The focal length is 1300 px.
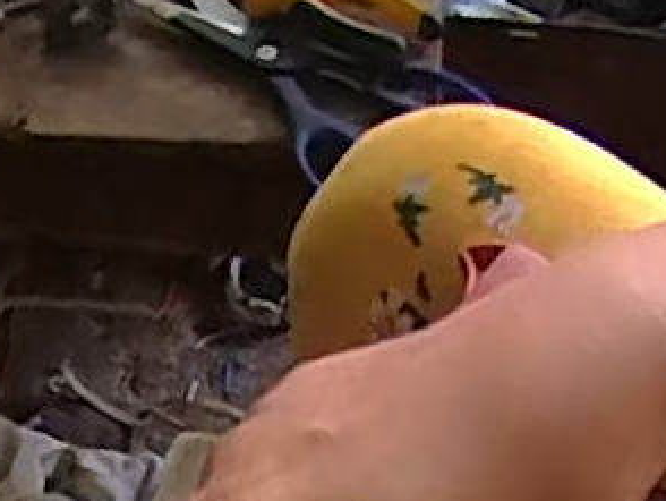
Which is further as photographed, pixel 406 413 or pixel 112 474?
pixel 112 474

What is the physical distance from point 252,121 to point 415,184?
0.824ft

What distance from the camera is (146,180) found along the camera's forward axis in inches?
25.81

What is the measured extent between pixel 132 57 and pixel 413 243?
32.3 centimetres

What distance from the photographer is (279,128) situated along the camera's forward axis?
62.8 centimetres

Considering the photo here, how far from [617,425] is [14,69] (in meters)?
0.48

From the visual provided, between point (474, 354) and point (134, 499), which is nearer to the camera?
point (474, 354)

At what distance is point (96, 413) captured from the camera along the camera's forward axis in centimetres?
91.5

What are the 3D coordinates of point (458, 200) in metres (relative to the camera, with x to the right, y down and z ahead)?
(0.037, -0.015, 0.385)

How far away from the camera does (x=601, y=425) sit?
9.60 inches

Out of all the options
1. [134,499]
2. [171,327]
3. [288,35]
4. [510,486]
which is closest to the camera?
[510,486]

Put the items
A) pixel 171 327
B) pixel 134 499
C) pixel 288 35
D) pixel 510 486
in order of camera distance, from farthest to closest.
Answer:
pixel 171 327 → pixel 134 499 → pixel 288 35 → pixel 510 486

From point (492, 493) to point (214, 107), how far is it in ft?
1.40

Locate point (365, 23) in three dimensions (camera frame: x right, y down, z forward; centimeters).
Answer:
(1.7, -11.6, 66.2)

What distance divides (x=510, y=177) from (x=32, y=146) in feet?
1.07

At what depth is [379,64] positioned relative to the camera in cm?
65.3

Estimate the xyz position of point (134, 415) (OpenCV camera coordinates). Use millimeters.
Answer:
(-139, 116, 919)

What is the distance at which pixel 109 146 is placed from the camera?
24.90 inches

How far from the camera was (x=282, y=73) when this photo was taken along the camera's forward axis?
2.126 ft

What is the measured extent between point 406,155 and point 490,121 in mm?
30

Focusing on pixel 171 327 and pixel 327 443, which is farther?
pixel 171 327

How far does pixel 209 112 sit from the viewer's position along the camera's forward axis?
2.097 feet

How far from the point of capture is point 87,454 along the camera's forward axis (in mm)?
859
